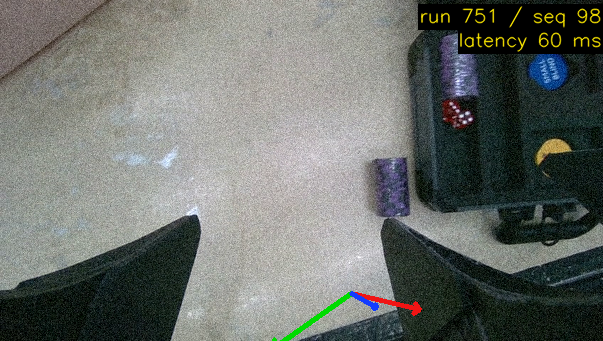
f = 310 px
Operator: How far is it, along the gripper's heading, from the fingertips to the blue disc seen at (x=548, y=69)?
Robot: 10.2 inches
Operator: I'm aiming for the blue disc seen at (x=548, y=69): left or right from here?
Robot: right
